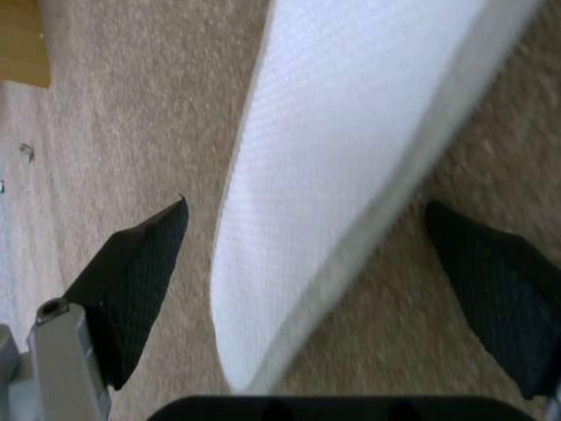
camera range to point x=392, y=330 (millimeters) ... 125
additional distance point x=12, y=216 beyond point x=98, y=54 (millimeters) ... 421
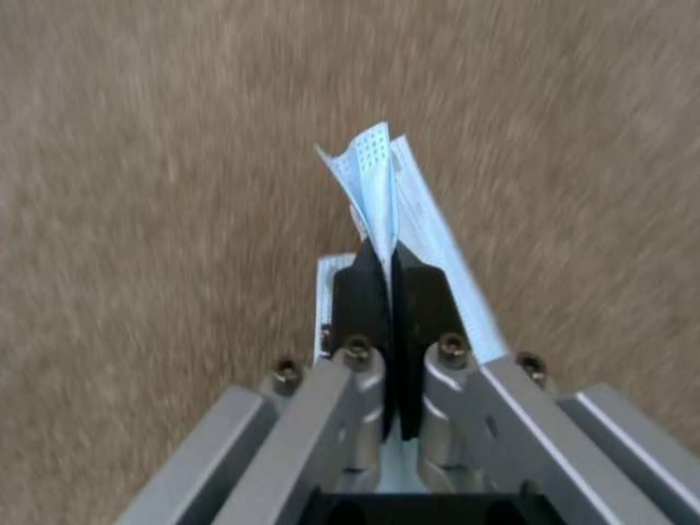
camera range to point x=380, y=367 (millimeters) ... 93
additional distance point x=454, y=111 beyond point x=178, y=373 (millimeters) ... 26
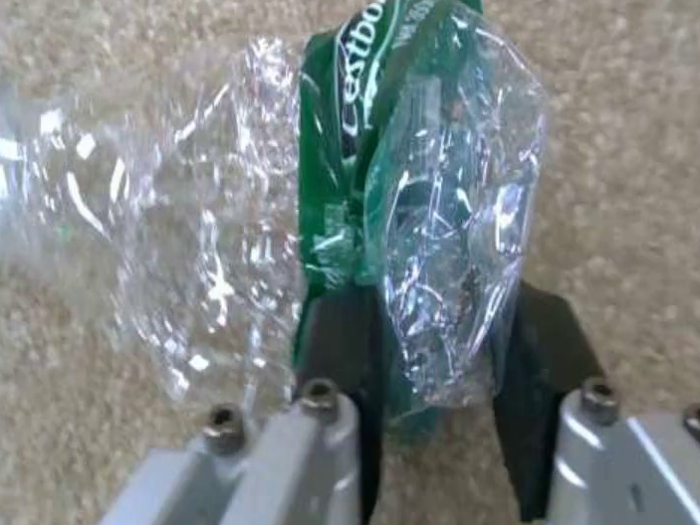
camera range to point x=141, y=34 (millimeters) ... 157
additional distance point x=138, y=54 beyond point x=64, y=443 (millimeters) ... 22
